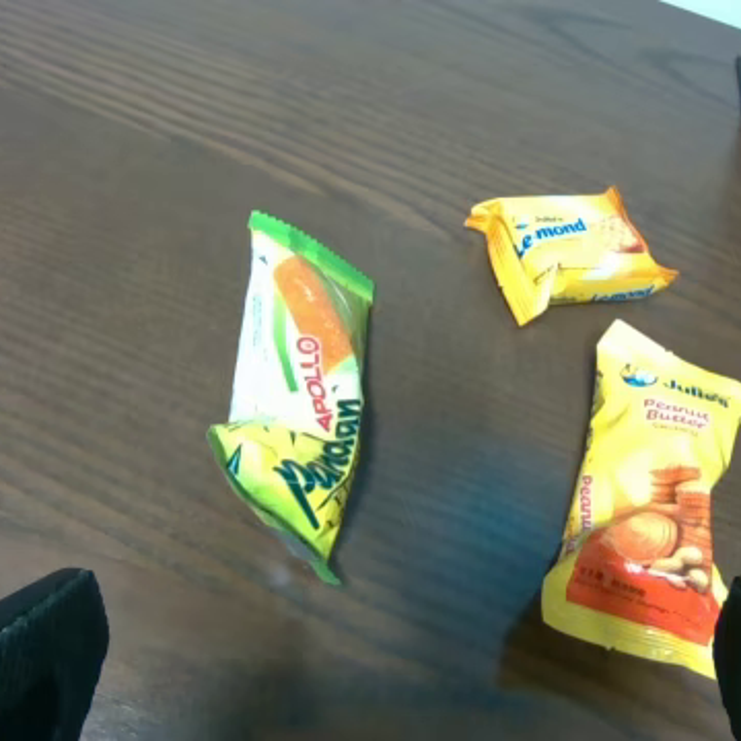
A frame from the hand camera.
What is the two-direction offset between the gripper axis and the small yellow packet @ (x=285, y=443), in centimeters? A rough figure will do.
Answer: left by 3 cm and down by 3 cm
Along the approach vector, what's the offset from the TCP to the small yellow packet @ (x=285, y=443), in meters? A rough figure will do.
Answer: 0.10 m
